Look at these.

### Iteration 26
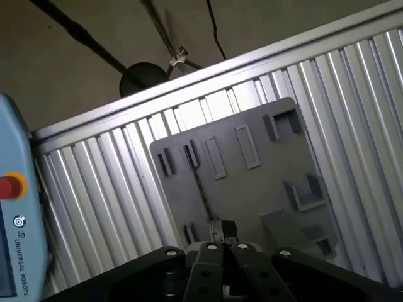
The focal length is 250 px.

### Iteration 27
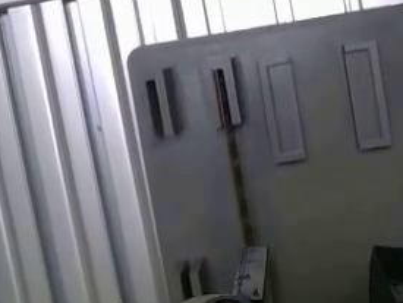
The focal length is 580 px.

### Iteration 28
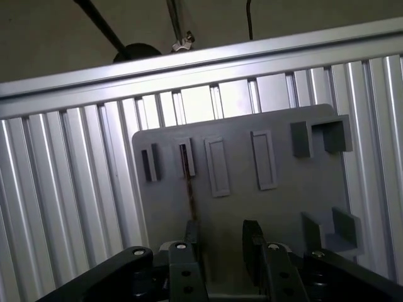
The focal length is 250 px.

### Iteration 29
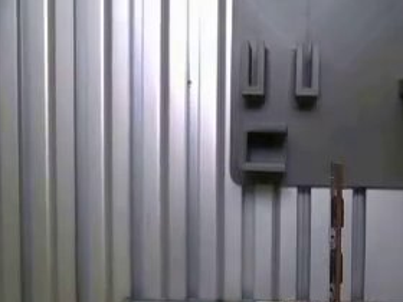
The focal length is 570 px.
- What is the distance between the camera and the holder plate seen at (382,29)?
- 38.6 cm
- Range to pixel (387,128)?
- 38.4 cm
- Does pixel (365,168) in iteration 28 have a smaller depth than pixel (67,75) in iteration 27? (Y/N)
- Y
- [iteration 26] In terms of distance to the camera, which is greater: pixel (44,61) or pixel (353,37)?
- Pixel (44,61)
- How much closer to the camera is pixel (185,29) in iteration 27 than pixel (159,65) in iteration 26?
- 79.3 cm
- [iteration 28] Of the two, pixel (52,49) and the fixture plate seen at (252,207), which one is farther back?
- Pixel (52,49)
